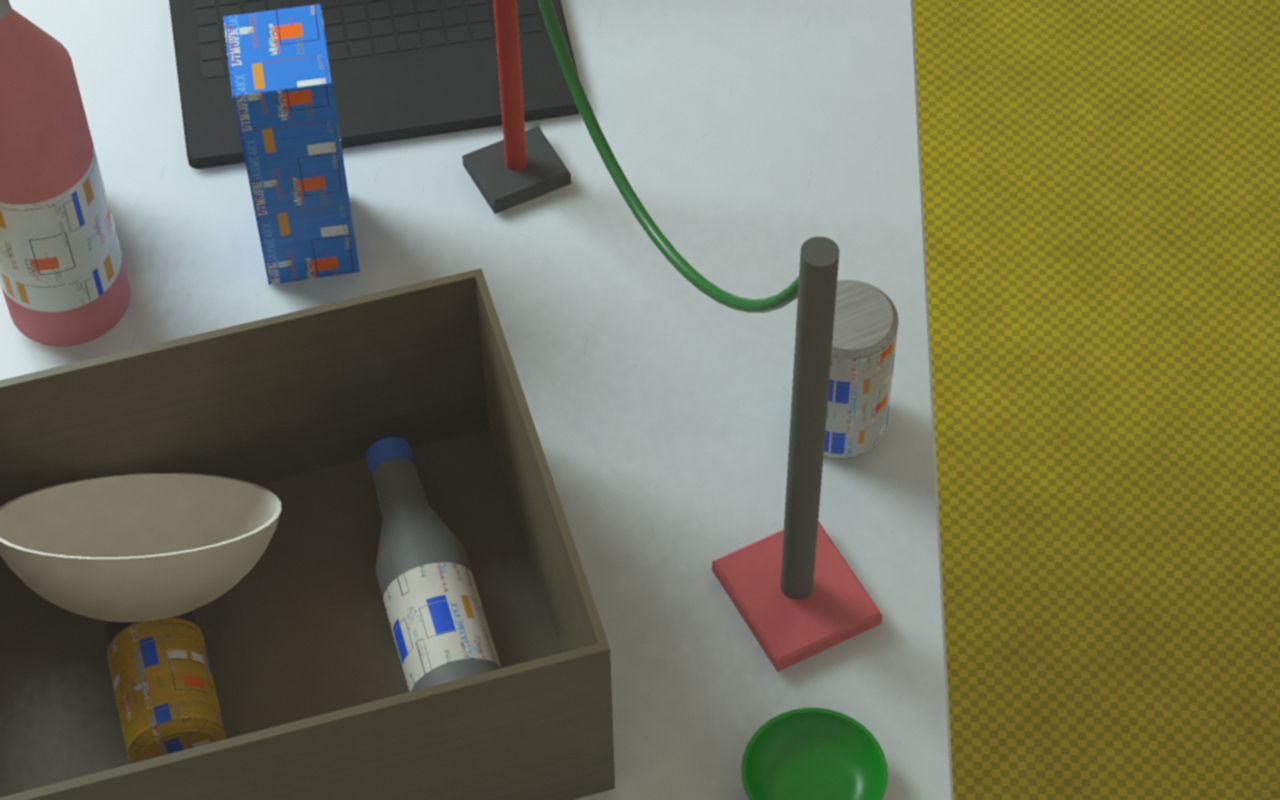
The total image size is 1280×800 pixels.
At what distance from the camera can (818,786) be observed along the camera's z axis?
1696 millimetres

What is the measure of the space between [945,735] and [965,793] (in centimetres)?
75.7

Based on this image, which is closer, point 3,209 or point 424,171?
point 3,209

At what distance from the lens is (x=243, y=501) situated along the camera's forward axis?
1757mm

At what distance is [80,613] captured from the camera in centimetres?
166.2

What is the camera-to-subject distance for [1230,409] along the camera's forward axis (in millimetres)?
2714

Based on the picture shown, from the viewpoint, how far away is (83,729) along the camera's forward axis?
5.664ft

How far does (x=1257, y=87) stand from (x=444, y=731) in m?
1.697

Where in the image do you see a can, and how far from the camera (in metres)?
[860, 369], 1.766 metres

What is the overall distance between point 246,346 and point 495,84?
41.3 cm

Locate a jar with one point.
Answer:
(163,686)

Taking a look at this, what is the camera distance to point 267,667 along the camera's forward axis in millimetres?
1753

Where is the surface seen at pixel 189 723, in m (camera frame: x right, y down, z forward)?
(-0.279, 0.201, 1.663)

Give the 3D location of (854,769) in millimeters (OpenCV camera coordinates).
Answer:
(136, 234, 1701)

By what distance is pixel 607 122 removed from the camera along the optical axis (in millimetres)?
2040

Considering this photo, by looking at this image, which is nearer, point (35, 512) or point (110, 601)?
point (110, 601)

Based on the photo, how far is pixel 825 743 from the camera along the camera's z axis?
1.712 m

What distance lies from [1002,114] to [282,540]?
137.5 cm
